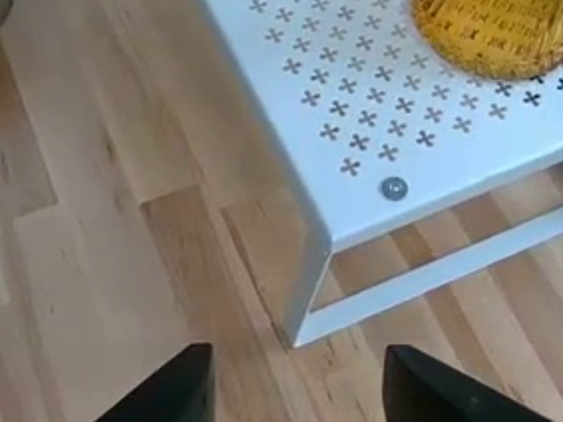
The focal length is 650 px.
Quick one: depth of point (32, 279)? No need to be exact. Somewhere near 37 cm.
Work out how far point (38, 299) is from the camera's viewpoint. No need to be exact. That's 36 cm.
I'd like to know which is nearer the camera: point (289, 345) or point (375, 160). Point (375, 160), by the look of it.
Point (90, 333) from point (215, 112), distance? No need to be exact. About 16 cm apart.
Tell me which of point (90, 333) and point (215, 112) sits nearer to the lens. The closer one is point (90, 333).
Estimate, in the real 3D scene, the distance from point (38, 299) to point (289, 345). No need to be exact. roughly 15 cm
Is point (361, 331) more distant from the camera than 50 cm? No
